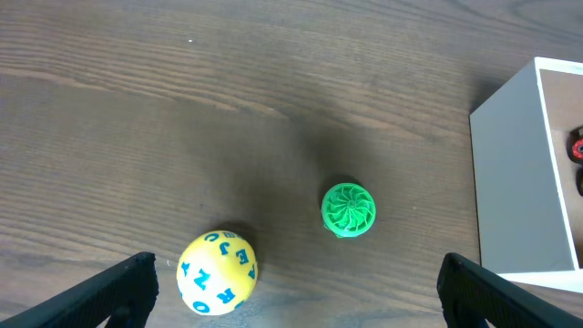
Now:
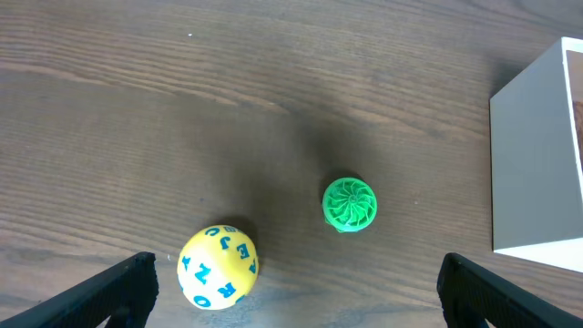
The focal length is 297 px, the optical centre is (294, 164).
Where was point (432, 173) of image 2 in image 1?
[430, 178]
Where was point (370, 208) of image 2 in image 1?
[368, 213]
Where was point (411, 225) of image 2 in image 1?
[409, 230]
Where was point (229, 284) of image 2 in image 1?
[228, 290]
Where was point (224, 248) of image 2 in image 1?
[223, 253]
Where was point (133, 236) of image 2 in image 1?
[132, 241]
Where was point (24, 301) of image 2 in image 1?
[22, 307]
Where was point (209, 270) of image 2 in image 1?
[208, 275]
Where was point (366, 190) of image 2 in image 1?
[365, 196]
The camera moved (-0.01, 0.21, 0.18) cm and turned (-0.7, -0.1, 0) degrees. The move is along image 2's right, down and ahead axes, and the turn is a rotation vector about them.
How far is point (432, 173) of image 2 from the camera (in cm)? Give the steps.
Match in image 1: (430, 178)
Lens distortion: small
With the camera's turn undone = (430, 178) rotated by (0.7, 0.1, 0) degrees = (431, 174)
Disparity in x = 431 - 432 = -1 px, too small to triangulate
Estimated depth ≈ 32.3 cm
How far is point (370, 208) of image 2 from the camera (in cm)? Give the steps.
Match in image 1: (368, 213)
Lens distortion: small
With the camera's turn undone = (368, 213) rotated by (0.7, 0.1, 0) degrees = (368, 209)
Disparity in x = 368 - 370 = -2 px, too small to triangulate
Estimated depth ≈ 27.6 cm
